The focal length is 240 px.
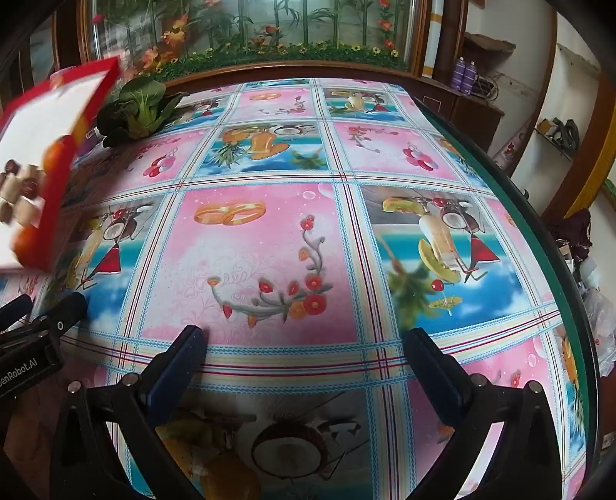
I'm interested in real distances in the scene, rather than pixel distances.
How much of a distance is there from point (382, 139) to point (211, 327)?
264 mm

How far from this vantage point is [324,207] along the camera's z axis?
169mm

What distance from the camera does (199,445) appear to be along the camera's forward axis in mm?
77

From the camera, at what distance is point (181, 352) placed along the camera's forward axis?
82mm

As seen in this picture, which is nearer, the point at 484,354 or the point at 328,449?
the point at 328,449

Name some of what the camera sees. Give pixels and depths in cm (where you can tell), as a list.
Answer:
- leafy green vegetable [139,107]: 23.6 cm
- tray [50,112]

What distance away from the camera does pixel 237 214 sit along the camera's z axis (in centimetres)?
16.4

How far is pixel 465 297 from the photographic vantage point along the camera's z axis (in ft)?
0.41

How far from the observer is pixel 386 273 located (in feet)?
0.45

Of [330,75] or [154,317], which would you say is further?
[330,75]

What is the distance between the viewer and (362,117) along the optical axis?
0.955ft

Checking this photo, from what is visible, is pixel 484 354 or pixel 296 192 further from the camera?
pixel 296 192

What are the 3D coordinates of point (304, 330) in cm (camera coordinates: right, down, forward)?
(0.0, 3.6, 11.6)

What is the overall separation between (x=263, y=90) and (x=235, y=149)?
8.96 inches

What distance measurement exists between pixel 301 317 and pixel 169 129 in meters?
0.35

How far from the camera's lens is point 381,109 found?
31.8 centimetres

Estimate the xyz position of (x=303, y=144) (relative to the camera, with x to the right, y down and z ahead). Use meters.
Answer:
(-0.002, -0.121, 0.229)

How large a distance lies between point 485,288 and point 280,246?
0.474 ft
